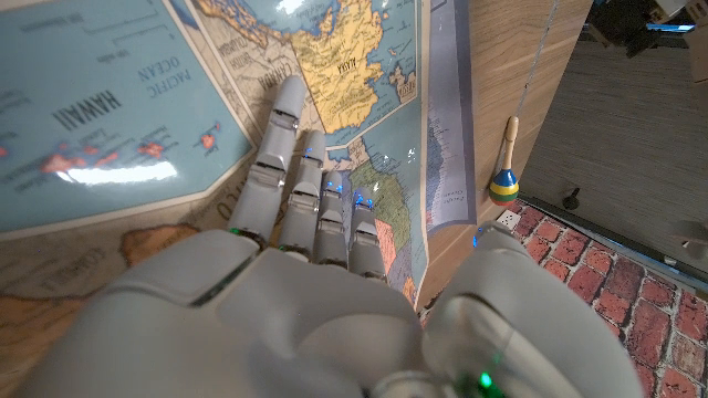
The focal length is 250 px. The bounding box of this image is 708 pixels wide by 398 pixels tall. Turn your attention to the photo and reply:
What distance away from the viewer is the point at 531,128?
60.5 centimetres

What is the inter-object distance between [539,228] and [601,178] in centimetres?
89.9

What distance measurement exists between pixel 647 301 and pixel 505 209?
0.390 meters

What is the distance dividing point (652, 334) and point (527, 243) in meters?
0.310

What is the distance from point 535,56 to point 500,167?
194mm

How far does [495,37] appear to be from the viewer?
1.021 feet

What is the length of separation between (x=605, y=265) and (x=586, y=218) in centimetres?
96.1

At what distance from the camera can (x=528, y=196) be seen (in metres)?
1.642

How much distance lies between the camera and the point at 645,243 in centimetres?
131.4

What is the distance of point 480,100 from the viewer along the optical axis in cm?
35.7

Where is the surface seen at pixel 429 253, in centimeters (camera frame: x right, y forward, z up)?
(14.2, 49.0, -8.4)

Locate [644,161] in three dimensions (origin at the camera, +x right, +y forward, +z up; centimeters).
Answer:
(140.8, 121.3, 21.0)

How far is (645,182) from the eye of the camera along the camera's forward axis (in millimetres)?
1236

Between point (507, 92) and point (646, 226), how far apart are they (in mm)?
1562

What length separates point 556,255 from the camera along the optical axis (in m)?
0.757

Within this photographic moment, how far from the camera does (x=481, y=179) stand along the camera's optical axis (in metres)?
0.510

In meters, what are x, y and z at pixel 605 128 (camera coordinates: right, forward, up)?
(1.271, 1.266, 0.377)

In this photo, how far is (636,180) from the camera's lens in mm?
1254
